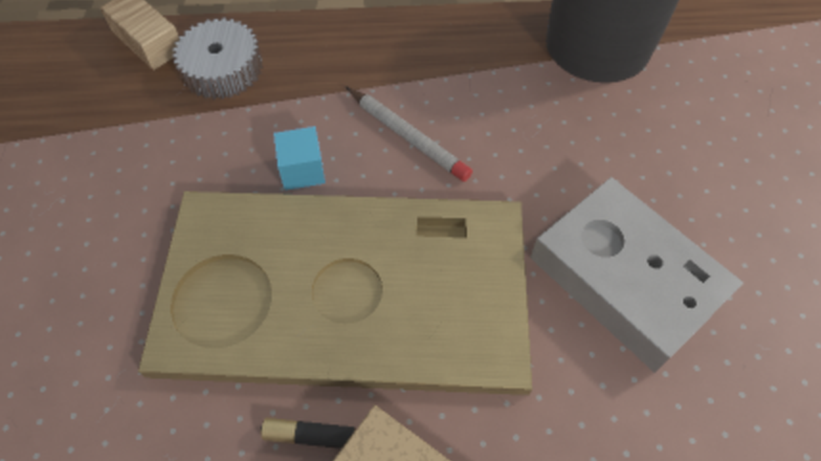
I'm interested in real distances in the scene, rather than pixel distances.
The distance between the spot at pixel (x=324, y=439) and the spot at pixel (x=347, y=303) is 7.0 cm.
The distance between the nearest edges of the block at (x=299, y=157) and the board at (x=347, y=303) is 1.0 cm.
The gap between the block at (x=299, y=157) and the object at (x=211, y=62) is 6.1 cm.
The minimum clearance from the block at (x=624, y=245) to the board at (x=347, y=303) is 0.5 cm.
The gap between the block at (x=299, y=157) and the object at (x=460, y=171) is 4.0 cm.
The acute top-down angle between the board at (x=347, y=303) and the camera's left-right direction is 2 degrees.
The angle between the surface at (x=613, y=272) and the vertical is 90 degrees.
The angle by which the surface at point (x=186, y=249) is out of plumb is 90 degrees.
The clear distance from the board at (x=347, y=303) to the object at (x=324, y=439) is 1.8 cm.
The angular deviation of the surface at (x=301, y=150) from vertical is 90 degrees.
